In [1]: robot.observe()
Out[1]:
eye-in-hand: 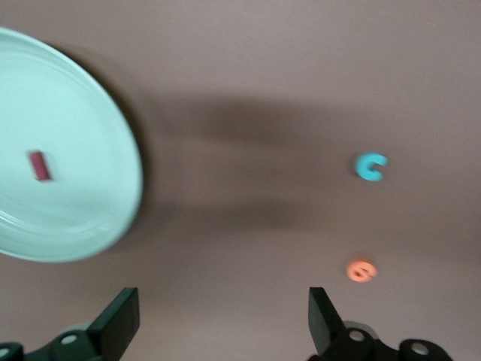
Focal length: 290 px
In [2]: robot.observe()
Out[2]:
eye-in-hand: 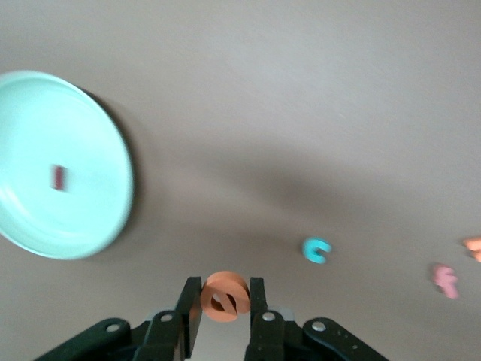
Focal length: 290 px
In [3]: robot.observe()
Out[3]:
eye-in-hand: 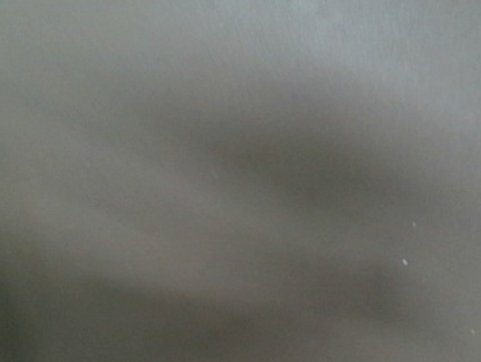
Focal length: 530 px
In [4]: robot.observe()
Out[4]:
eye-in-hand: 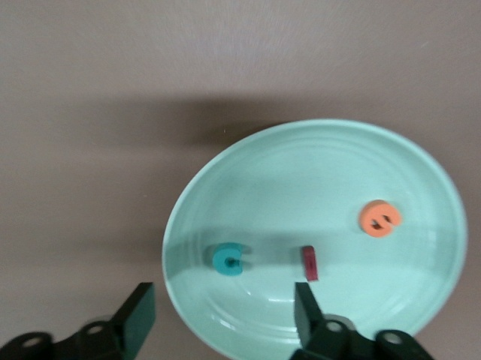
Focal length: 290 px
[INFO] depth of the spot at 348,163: 0.188 m
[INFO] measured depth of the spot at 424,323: 0.207 m
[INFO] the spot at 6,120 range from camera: 0.184 m
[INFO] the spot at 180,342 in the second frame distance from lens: 0.113 m
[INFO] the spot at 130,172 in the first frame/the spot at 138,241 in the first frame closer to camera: the spot at 130,172 in the first frame
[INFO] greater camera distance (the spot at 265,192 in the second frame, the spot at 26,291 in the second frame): the spot at 26,291 in the second frame
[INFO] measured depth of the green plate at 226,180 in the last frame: 0.186 m
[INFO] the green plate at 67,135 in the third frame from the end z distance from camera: 0.314 m
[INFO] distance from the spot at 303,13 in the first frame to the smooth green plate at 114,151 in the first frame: 0.187 m
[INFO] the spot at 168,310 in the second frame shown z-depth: 0.121 m
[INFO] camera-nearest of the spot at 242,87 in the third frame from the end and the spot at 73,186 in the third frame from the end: the spot at 242,87 in the third frame from the end
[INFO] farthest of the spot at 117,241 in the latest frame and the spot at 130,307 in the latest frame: the spot at 117,241 in the latest frame
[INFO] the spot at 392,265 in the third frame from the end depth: 0.289 m
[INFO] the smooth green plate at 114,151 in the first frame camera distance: 0.249 m
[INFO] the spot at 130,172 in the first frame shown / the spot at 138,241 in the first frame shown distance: 0.084 m
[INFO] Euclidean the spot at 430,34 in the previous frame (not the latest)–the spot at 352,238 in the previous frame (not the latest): 0.092 m
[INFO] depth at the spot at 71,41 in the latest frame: 0.168 m
